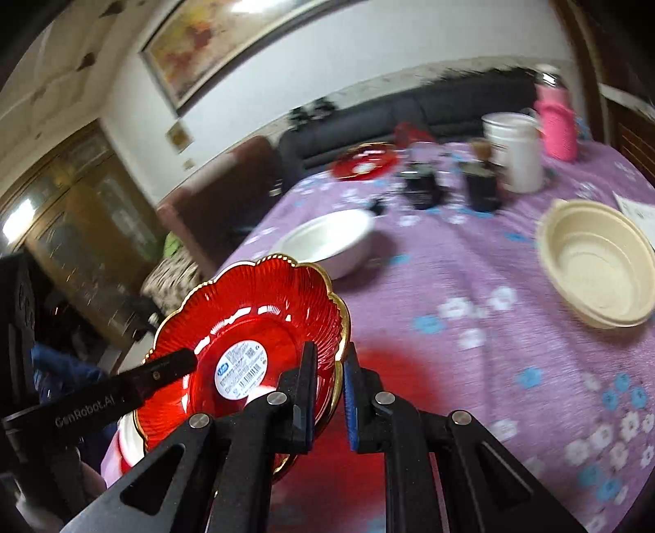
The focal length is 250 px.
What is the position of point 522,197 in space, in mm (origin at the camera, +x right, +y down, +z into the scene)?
(282, -122, 259)

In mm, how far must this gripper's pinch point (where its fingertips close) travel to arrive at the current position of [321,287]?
37

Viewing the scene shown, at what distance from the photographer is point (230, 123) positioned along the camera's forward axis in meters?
1.67

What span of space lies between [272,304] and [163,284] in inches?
84.65

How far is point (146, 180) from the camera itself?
246.9 cm

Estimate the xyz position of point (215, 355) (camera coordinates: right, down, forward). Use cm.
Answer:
(-8.2, 5.5, 17.2)

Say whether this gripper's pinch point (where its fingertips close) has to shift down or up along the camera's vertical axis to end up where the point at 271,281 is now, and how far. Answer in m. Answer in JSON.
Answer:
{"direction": "up", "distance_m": 0.038}

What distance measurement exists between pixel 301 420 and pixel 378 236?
0.30 m

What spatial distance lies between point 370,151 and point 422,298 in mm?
477

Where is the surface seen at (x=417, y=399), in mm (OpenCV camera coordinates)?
(72, 89, 169)

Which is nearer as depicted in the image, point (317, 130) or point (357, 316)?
point (357, 316)

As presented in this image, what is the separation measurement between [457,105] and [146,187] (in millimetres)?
3425

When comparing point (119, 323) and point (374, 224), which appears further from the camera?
point (119, 323)

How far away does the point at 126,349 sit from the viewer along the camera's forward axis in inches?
90.28

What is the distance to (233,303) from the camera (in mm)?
192

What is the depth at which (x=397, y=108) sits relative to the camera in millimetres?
1077

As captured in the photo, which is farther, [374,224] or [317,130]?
[317,130]

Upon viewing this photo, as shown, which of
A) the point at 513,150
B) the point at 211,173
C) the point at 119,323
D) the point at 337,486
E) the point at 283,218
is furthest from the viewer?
the point at 119,323

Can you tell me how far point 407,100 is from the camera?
41.00 inches

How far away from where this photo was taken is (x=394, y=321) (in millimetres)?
232

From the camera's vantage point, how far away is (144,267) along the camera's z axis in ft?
8.53

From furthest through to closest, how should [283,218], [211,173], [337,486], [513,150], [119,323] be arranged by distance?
[119,323], [211,173], [283,218], [513,150], [337,486]

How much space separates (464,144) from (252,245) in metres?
0.52

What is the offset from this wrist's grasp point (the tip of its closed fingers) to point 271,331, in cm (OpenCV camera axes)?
(-3.6, -0.4, 3.7)

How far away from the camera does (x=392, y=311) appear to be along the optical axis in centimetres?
24.1

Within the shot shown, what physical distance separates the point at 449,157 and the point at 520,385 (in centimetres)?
32.3

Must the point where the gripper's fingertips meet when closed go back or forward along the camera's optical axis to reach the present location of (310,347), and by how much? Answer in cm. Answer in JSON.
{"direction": "back", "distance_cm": 1.9}
